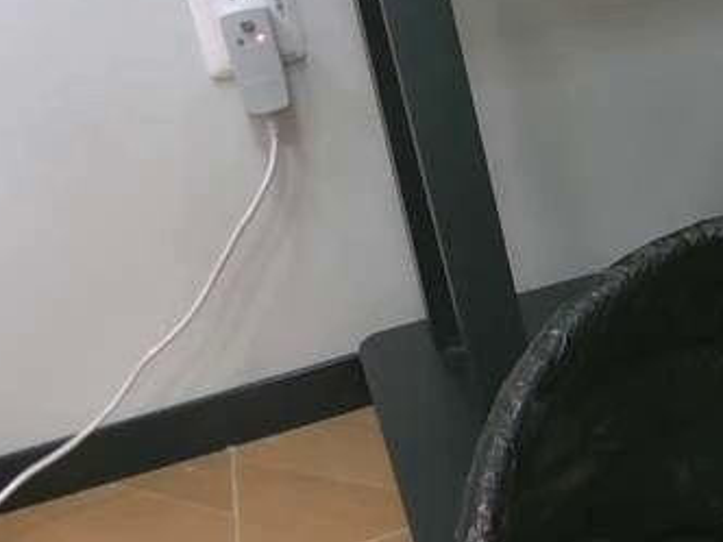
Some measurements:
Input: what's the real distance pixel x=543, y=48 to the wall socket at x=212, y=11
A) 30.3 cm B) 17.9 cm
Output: A)
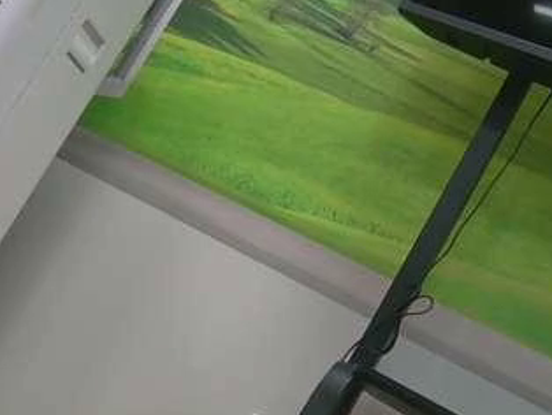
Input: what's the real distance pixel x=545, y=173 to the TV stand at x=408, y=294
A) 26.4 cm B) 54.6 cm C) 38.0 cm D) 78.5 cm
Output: C)
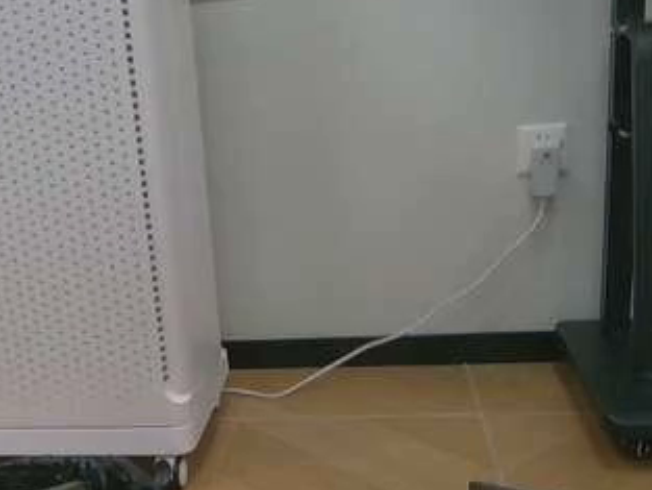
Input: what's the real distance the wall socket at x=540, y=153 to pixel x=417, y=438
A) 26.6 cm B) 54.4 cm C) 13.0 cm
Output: B)
